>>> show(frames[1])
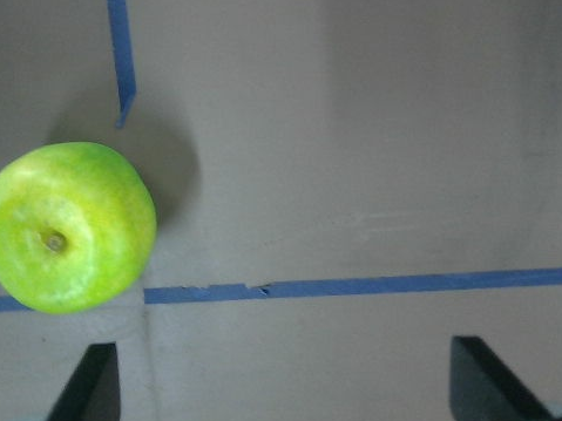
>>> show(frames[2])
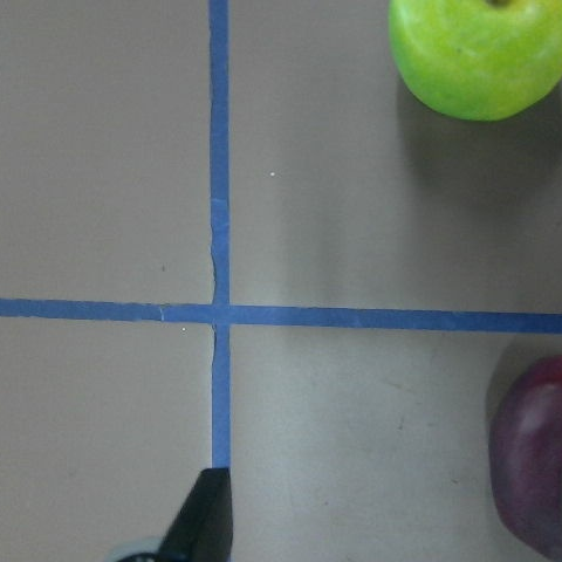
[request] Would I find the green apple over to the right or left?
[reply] right
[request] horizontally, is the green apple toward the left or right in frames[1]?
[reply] left
